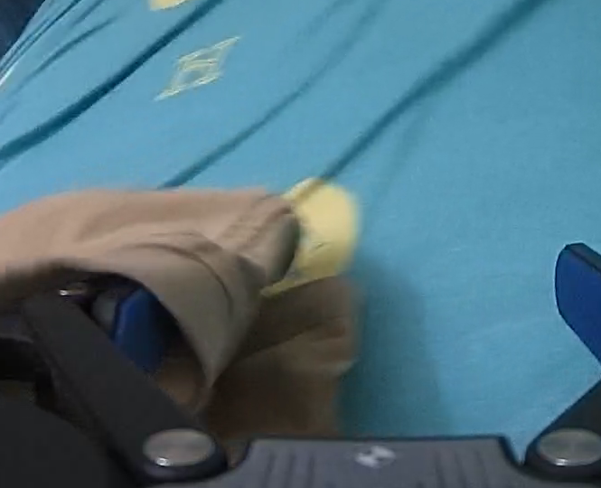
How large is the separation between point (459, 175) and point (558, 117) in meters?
0.052

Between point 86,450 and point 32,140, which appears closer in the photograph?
point 86,450

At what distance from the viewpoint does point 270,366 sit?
0.191 m

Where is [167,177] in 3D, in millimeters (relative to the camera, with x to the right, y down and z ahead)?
(-68, -32, 338)

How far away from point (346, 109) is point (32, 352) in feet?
0.809

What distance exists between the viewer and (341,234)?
0.268 m

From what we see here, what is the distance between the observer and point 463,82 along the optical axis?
0.299m

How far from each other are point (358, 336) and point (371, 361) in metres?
0.012

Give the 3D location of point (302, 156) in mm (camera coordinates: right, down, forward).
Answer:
(1, -40, 306)

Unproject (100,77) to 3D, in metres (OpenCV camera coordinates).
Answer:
(-0.146, -0.115, 0.461)

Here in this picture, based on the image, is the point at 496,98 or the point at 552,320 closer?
the point at 552,320

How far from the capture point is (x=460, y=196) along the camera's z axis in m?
0.258

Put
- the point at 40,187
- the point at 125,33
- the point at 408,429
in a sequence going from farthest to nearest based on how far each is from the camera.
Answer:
1. the point at 125,33
2. the point at 40,187
3. the point at 408,429

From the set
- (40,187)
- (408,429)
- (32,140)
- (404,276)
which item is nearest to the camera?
(408,429)

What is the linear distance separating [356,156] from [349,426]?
0.130 metres

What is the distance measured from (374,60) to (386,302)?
14.8 centimetres

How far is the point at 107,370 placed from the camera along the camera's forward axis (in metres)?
0.078

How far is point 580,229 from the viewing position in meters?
0.228

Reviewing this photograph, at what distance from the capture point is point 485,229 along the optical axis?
244 mm

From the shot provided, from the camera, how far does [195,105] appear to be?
37.5 centimetres

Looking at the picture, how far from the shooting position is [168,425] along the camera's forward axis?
6.9 cm

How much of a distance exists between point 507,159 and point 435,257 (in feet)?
0.177

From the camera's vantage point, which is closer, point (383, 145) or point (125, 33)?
point (383, 145)
